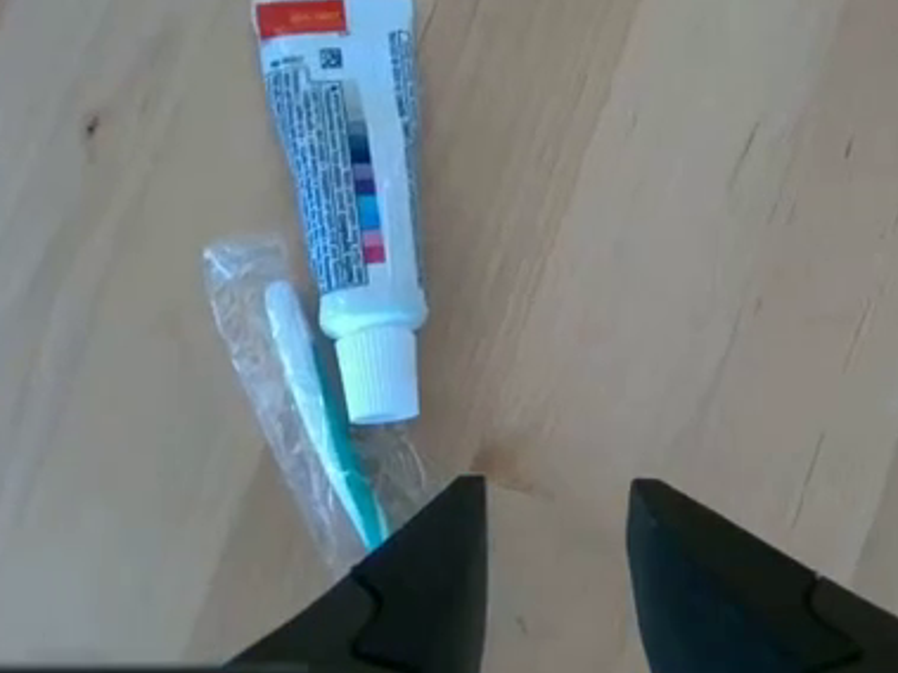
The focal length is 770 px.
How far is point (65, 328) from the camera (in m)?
0.177
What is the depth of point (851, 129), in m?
0.187
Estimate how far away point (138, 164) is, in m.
0.179
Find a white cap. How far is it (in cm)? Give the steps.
Pixel: (380, 351)
Endpoints: (374, 328), (379, 422)
Apparent size = sqrt((379 - 374)^2 + (422 - 328)^2) = 94 px
Actual size: about 2.0 cm
Distance = focal length * actual size / apparent size = 770 * 2.0 / 94 = 16.4 cm
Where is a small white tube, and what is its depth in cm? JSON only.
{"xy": [337, 34], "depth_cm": 17.8}
